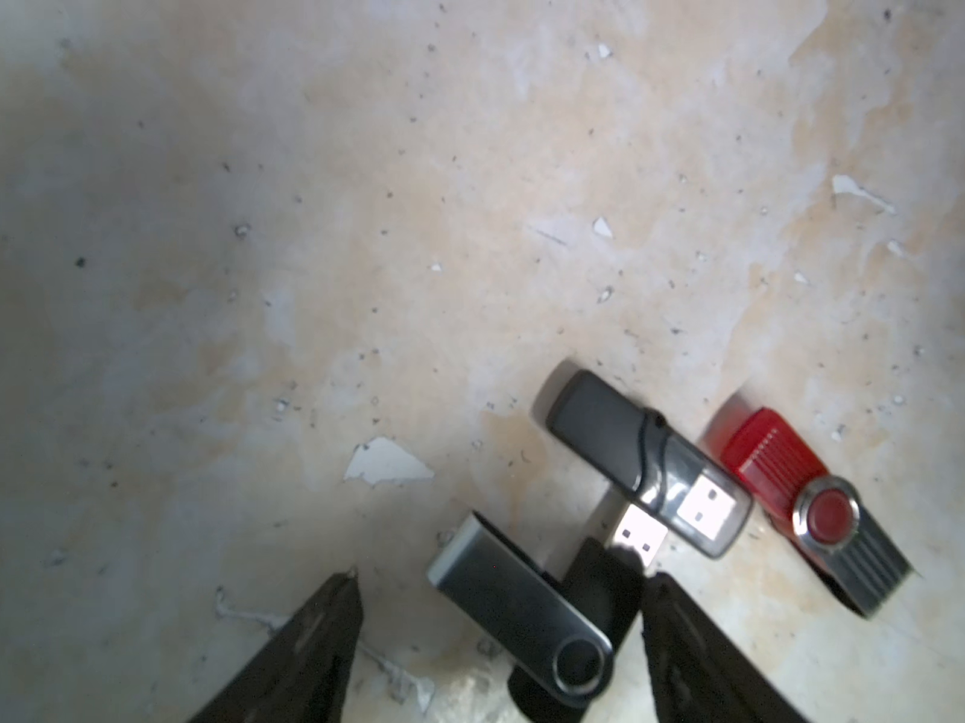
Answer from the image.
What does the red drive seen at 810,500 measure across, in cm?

1.9

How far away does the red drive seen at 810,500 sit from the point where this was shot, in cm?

9.6

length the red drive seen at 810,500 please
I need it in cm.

5.2

